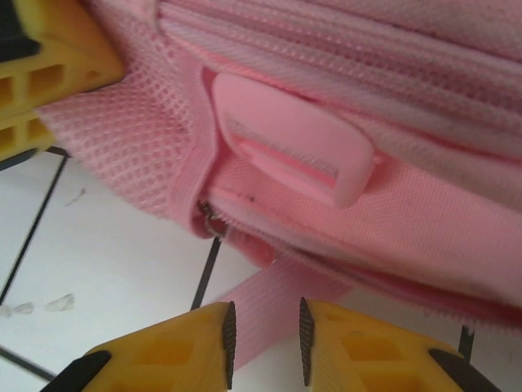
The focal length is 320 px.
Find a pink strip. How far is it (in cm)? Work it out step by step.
Pixel: (267, 298)
Endpoints: (257, 272), (295, 332)
Size in the image = √((295 − 257)² + (332 − 272)²) = 71 px
Real size ≈ 2.7 cm
Depth = focal length × real size ÷ size in the image = 320 × 2.7 ÷ 71 = 12.2 cm
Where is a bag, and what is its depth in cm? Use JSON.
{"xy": [338, 136], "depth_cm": 6.7}
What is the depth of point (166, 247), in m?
0.146
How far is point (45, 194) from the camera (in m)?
0.170
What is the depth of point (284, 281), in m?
0.129
